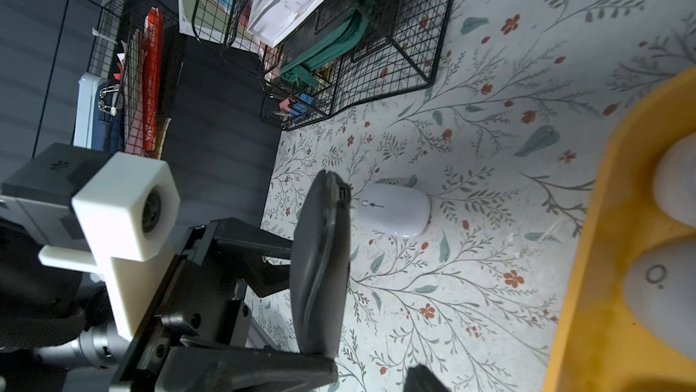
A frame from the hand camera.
Input: If the arm reached for the image centre instead of the storage box at (600, 279), which way would it need to shift to reach the storage box at (600, 279), left or right?
Output: Right.
Input: If someone wrongly assumed the black mouse at (319, 262) and the white mouse at (394, 210) were equally far from the camera, would they overestimate or underestimate how big the white mouse at (394, 210) is compared with the black mouse at (319, 262)?
Output: Underestimate.
Input: Moving at the same steady speed straight from the camera, which could the gripper reach first, the black mouse at (319, 262) or the white mouse at (394, 210)?
Output: The black mouse.
